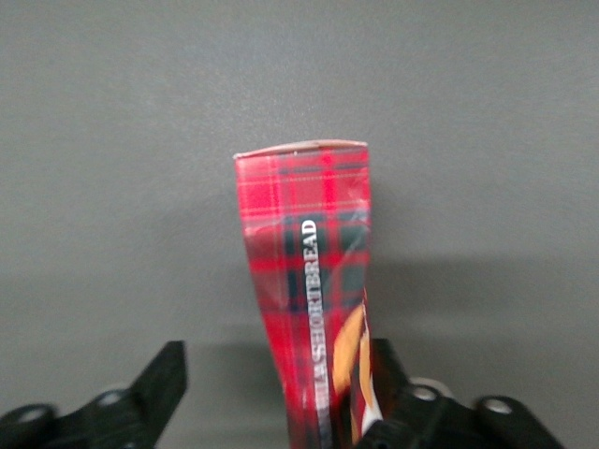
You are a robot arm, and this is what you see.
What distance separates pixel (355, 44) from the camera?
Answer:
20.1 centimetres
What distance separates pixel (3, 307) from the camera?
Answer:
21.8 centimetres
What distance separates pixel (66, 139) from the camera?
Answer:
21.0 centimetres
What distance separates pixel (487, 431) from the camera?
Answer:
9.2 centimetres
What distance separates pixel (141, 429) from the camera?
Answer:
8.7 centimetres
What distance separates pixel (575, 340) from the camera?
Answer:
20.6 centimetres
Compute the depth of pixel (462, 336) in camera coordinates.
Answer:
20.8 centimetres
